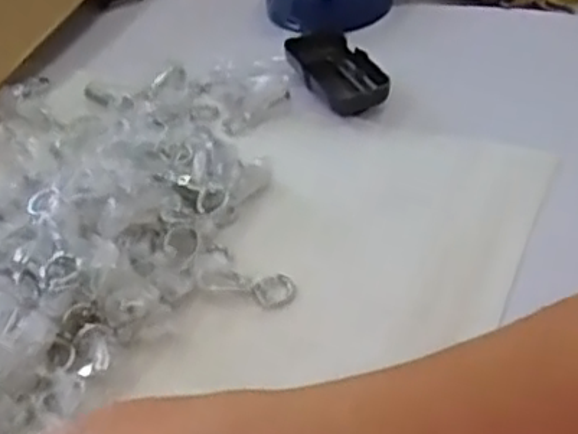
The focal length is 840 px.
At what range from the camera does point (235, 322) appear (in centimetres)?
48.8

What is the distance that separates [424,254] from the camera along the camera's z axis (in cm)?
55.1

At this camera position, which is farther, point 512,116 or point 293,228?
point 512,116

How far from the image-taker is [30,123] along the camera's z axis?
64.5 centimetres

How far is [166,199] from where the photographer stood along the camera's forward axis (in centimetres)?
53.1

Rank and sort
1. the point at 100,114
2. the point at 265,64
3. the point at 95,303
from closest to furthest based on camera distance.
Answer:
the point at 95,303 → the point at 100,114 → the point at 265,64

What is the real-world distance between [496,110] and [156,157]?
0.355m

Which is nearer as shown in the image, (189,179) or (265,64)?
(189,179)

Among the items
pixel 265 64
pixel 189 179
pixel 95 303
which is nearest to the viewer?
pixel 95 303

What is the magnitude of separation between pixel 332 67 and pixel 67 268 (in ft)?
0.991

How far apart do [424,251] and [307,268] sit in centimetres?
8.1

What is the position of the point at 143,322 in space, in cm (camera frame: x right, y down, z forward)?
(-8.0, 5.8, 47.0)

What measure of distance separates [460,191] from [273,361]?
0.184m

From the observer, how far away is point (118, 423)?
0.946 feet

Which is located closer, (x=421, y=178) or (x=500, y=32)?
(x=421, y=178)

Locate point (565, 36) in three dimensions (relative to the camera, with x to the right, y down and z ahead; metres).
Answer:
(0.240, -0.156, 0.709)

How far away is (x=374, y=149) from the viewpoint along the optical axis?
0.607 metres

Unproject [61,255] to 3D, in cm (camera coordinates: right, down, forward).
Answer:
(-12.8, 2.2, 47.7)

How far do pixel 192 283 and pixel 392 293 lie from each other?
0.417 feet

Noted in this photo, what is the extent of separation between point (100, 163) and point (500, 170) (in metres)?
0.270

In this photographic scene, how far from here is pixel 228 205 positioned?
0.550 m

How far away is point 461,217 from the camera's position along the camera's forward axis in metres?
0.558

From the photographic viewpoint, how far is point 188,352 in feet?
1.550
